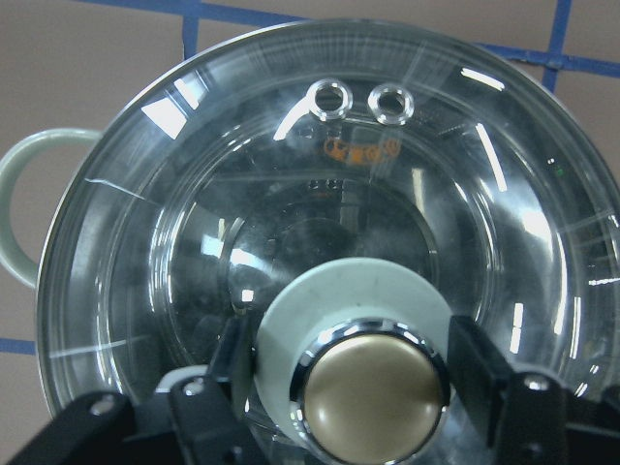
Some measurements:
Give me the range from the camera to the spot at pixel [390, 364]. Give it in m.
about 0.119 meters
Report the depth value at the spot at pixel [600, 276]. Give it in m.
about 0.179 meters
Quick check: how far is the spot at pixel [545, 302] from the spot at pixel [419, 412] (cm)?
about 9.8 centimeters
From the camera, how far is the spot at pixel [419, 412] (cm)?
about 11.9 centimeters
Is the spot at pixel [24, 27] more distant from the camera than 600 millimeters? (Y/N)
N
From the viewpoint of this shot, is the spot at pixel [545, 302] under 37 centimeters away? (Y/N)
Y
